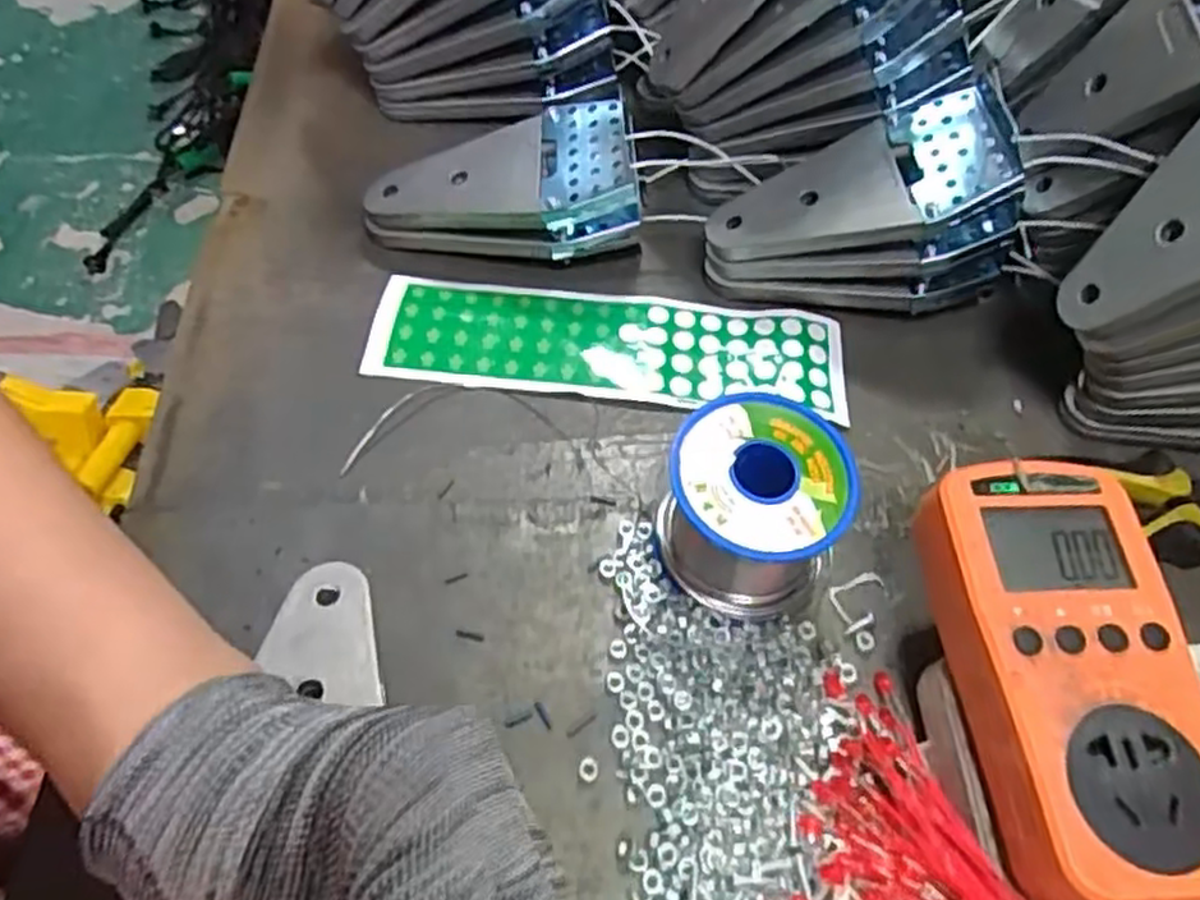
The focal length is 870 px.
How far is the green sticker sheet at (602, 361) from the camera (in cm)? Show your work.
Edge pixels: (370, 324), (843, 371)
Real size ~ 22.5 cm
Size in pixels = sqrt((843 - 370)**2 + (371 - 324)**2) = 475 px
Distance = focal length * real size / size in pixels = 870 * 22.5 / 475 = 41.2 cm
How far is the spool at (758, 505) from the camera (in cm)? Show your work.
Edge pixels: (758, 392), (758, 617)
Real size ~ 8.6 cm
Size in pixels = 617 - 392 = 225 px
Distance = focal length * real size / size in pixels = 870 * 8.6 / 225 = 33.3 cm
